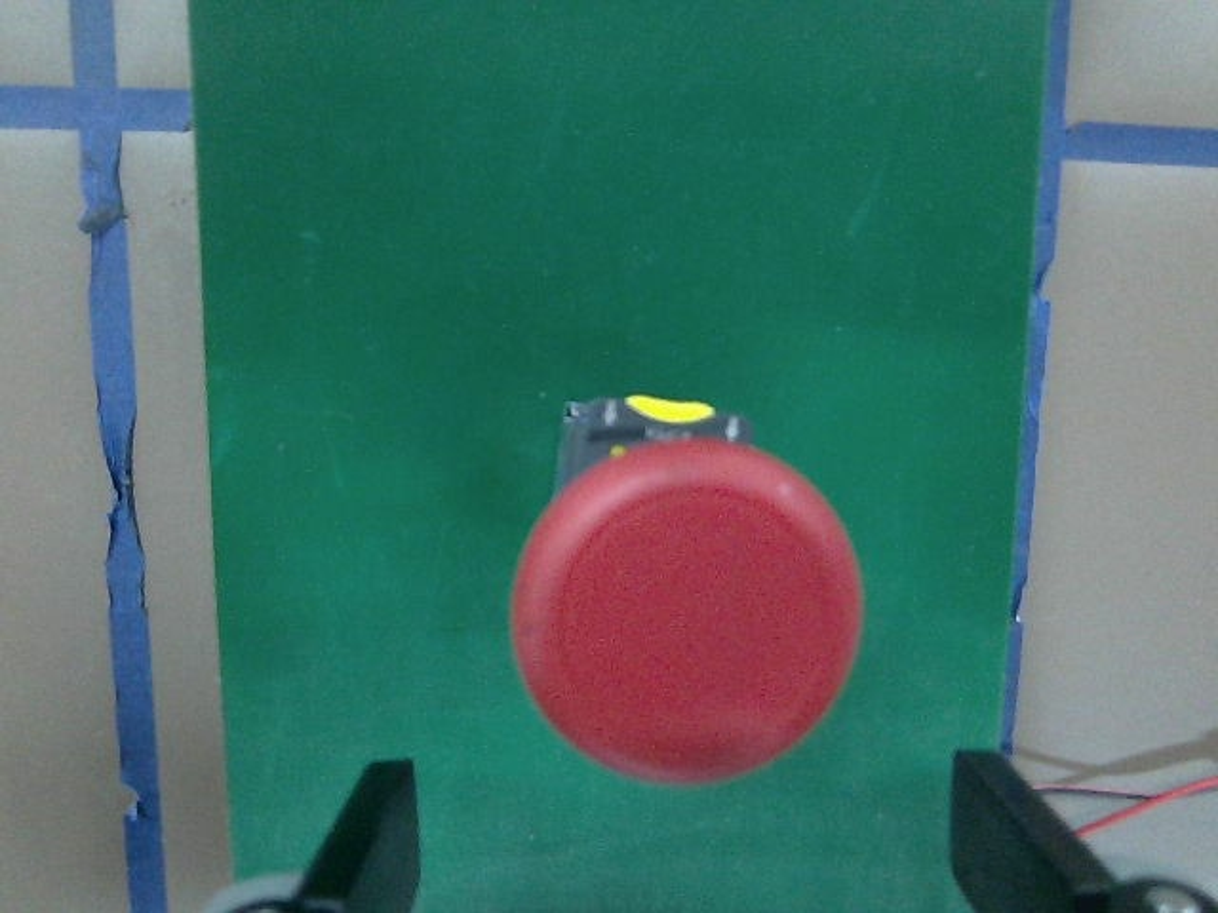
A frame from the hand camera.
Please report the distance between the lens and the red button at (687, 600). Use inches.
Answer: The red button at (687, 600) appears at a camera distance of 5.5 inches.
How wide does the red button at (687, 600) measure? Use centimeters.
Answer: Width-wise, the red button at (687, 600) comes in at 5.9 centimeters.
